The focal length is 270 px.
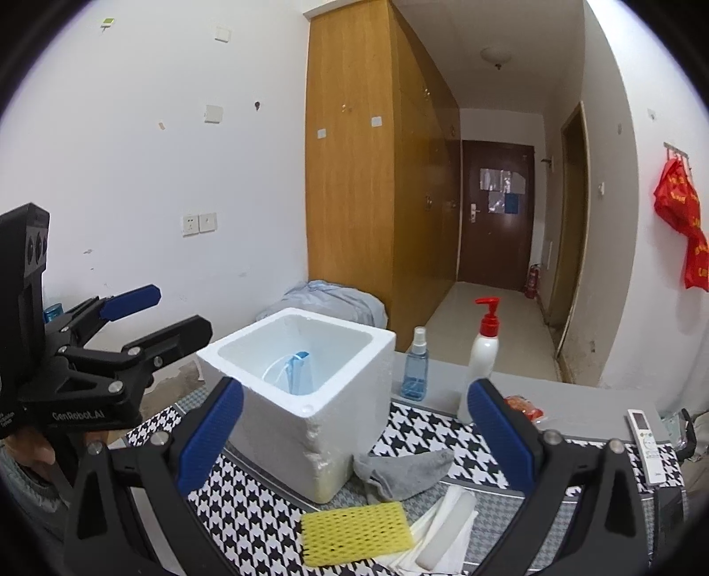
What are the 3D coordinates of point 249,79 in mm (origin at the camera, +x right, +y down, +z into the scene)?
(-549, -1159, 983)

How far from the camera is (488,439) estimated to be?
0.082 m

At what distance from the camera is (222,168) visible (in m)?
1.050

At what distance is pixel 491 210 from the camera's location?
3.207 m

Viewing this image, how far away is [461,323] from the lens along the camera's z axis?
246.0 centimetres

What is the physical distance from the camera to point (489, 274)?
3.493 metres

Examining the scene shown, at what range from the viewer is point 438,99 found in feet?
6.320

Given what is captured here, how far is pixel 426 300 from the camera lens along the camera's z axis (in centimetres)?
227.8

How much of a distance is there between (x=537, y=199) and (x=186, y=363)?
13.161 ft

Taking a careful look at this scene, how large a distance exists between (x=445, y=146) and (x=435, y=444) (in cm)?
271.6

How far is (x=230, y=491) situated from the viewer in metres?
0.255

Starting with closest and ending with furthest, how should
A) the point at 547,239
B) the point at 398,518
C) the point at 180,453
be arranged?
the point at 180,453, the point at 398,518, the point at 547,239

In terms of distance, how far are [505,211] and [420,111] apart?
2.239 m

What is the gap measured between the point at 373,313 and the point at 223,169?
1077mm

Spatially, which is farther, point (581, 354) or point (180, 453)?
point (581, 354)

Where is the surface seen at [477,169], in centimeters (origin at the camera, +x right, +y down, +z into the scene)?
(166.7, -180.4, 312.2)

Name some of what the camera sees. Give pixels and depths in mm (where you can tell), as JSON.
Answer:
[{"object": "yellow foam net", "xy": [354, 532]}, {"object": "blue spray bottle", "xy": [415, 366], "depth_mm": 424}, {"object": "white remote", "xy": [645, 437]}, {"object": "box", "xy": [309, 426], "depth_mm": 199}, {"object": "grey sock", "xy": [399, 472], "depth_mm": 284}, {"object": "red packet", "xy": [524, 404]}]

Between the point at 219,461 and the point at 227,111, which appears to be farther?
the point at 227,111
